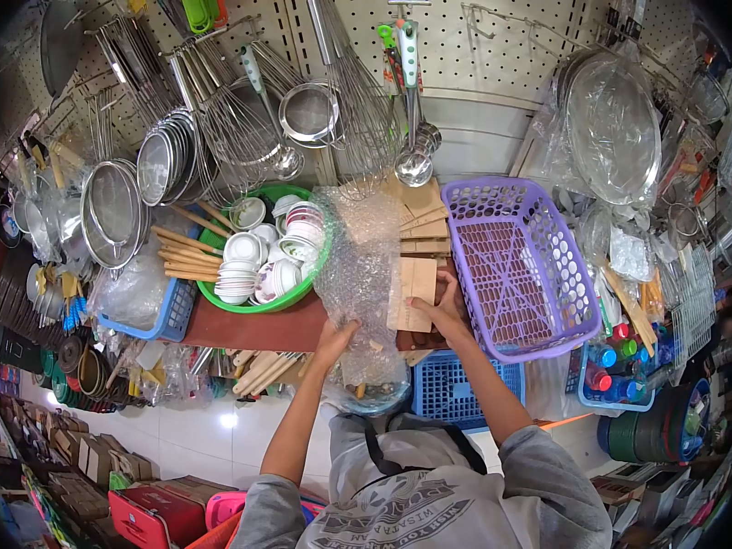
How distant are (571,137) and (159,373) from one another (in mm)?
1445

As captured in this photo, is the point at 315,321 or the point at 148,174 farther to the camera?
the point at 315,321

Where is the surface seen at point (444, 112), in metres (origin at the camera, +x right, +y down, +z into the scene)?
(0.180, -0.369, 0.549)

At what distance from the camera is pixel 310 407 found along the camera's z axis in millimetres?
434

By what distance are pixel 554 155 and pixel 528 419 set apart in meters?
0.454

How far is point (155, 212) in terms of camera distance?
2.110ft

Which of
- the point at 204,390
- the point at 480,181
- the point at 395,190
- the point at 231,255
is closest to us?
the point at 231,255

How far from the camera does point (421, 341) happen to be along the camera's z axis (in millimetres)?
614

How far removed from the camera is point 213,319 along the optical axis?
0.666 metres

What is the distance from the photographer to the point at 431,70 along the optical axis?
404mm

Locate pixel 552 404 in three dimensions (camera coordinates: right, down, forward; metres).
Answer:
(0.705, 0.487, 0.805)

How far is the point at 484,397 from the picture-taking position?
41.5 cm

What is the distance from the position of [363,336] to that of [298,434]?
22.9 cm

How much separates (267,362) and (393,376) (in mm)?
456

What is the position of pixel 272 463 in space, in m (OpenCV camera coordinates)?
(-0.146, 0.300, 0.355)

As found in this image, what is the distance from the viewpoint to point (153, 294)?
581 mm

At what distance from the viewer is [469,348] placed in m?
0.446

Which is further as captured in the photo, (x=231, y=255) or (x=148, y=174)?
(x=231, y=255)

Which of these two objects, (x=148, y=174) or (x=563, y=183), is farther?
(x=563, y=183)

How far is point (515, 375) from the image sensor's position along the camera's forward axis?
2.981 ft

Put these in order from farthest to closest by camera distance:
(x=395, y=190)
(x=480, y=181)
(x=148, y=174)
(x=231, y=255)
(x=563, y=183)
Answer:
1. (x=480, y=181)
2. (x=395, y=190)
3. (x=231, y=255)
4. (x=563, y=183)
5. (x=148, y=174)

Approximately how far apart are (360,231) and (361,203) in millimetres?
58

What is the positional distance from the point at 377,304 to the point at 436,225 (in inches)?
8.25
